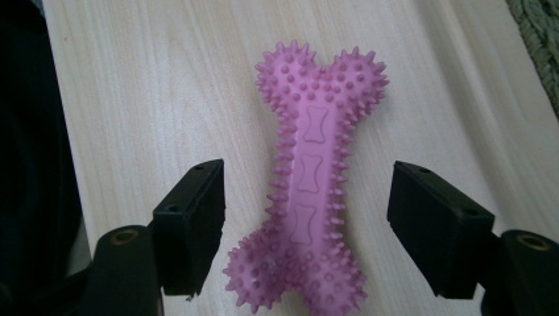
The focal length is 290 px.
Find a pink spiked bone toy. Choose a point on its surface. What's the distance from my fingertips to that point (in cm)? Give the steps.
Where the fingertips would meet: at (301, 174), depth ≈ 11.2 cm
Pink spiked bone toy: at (294, 254), depth ≈ 11.5 cm
Ahead = object depth - fingertip depth = 11.5 - 11.2 = 0.3 cm
Right of the fingertips ≈ -0.3 cm
Down from the fingertips ≈ 3.2 cm
Straight-line distance = √(ahead² + right² + down²) = √(0.3² + (-0.3)² + 3.2²) = 3.2 cm
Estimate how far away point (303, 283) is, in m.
0.114
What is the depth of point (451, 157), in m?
0.142
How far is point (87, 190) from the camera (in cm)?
15.1
